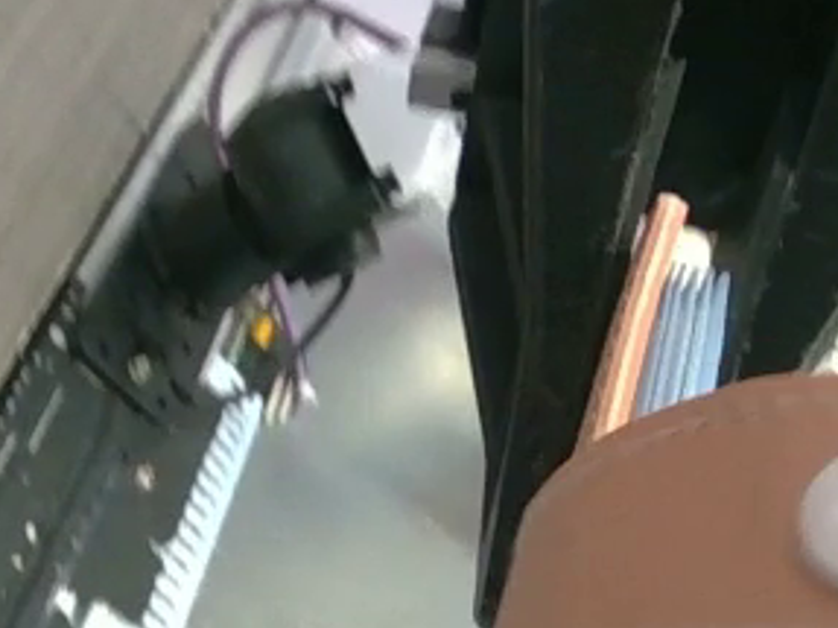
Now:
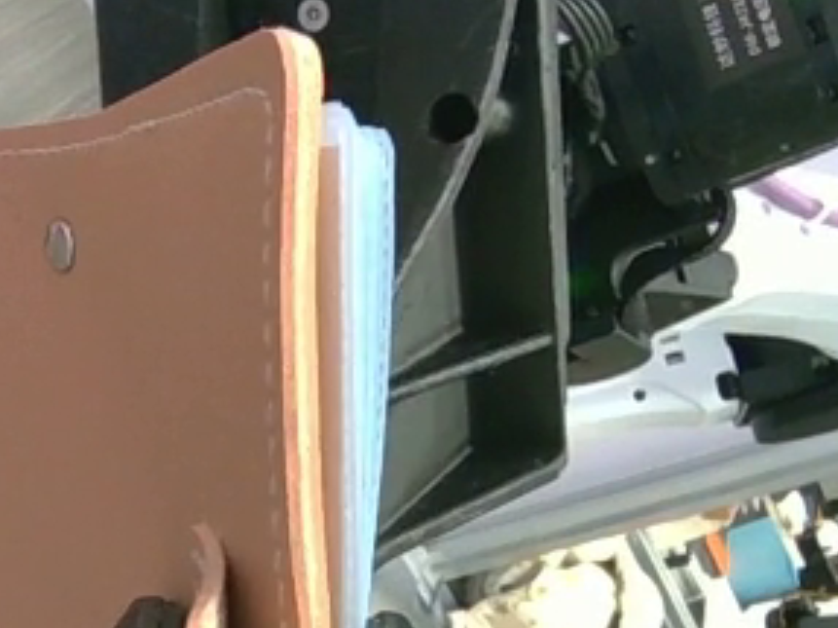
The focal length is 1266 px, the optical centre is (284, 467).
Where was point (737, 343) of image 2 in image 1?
out of view
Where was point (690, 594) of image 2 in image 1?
hidden
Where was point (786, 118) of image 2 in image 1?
out of view
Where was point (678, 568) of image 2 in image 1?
hidden
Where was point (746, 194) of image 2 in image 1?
out of view
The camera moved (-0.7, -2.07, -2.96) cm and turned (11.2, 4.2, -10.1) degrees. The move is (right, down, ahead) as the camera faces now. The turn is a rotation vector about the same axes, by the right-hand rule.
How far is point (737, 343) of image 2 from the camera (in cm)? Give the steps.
In image 1: out of view, so can't triangulate
Depth by eye ≈ 55.1 cm
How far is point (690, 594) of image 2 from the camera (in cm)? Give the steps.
In image 1: hidden, so can't triangulate
Depth by eye ≈ 157.8 cm
